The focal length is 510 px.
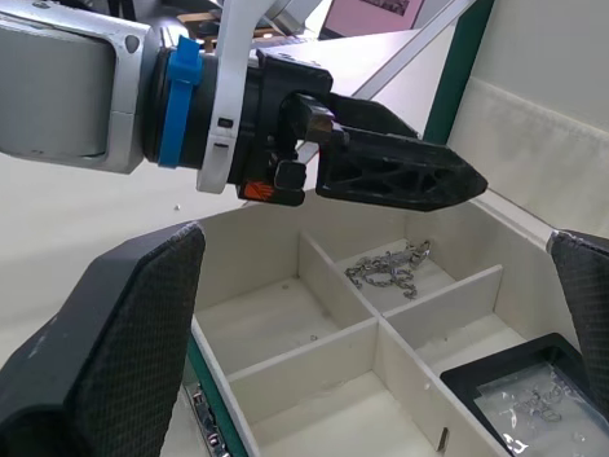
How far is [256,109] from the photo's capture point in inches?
7.80

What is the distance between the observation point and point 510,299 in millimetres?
260

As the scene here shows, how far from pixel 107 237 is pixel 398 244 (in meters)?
0.195

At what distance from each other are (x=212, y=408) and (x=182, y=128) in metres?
0.100

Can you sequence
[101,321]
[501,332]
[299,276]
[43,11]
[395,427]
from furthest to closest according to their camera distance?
[299,276], [501,332], [395,427], [43,11], [101,321]

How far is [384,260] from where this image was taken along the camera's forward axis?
31.1cm

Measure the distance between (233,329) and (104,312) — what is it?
0.696 ft

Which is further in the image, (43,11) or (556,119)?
(556,119)

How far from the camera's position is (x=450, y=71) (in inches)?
11.57

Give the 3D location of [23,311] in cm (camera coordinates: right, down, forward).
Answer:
(-15.6, 4.6, 29.5)

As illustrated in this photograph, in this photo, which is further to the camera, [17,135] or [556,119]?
[556,119]

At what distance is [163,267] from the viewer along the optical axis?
0.266 ft

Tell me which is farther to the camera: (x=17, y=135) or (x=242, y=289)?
(x=242, y=289)

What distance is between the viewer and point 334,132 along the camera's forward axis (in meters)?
0.184

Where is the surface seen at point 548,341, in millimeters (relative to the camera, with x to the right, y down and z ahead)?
(115, 53, 234)

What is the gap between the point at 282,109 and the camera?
199 millimetres

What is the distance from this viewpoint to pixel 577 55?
239mm

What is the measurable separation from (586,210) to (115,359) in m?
0.239

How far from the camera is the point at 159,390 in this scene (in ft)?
0.260

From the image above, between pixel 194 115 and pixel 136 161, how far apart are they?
0.030 m

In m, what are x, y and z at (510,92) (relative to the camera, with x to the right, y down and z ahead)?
(0.116, -0.077, 0.275)

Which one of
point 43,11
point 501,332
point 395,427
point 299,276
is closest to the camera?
point 43,11

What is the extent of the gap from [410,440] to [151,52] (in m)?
0.188
